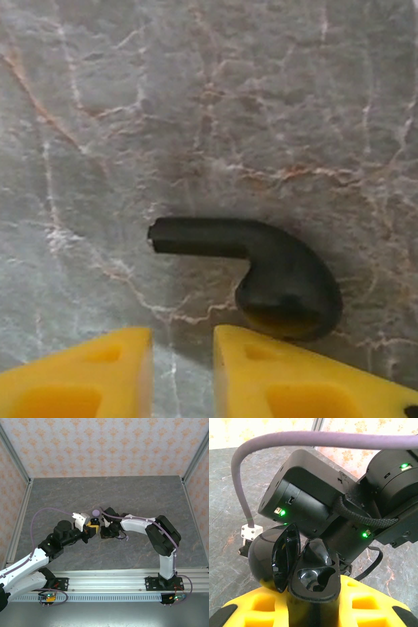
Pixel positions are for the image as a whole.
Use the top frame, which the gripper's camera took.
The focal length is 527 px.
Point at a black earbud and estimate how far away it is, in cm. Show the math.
Position in the image: (264, 269)
Opposite edges: (188, 216), (335, 325)
Size in the image = √((335 - 188)² + (325 - 216)²) = 183 px
Actual size ≈ 2.8 cm
Distance from the camera = focal length · actual size / size in the image = 527 · 2.8 / 183 = 8.1 cm
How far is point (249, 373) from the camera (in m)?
0.071
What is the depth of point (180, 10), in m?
0.082
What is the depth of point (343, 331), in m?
0.084
